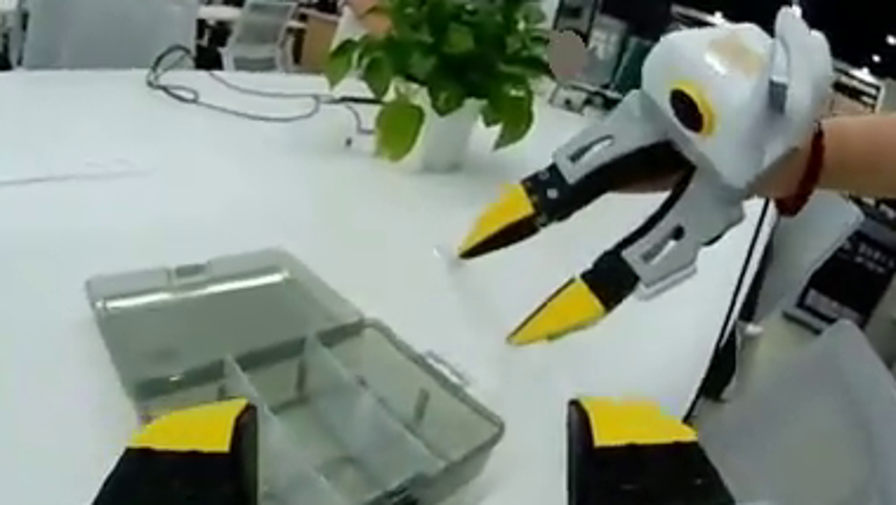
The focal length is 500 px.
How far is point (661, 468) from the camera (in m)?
0.07
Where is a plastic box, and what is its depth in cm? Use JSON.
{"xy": [373, 435], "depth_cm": 23.9}
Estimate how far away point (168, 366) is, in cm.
24.1
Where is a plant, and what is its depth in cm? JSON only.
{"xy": [460, 48], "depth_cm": 67.7}
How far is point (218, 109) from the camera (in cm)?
84.3
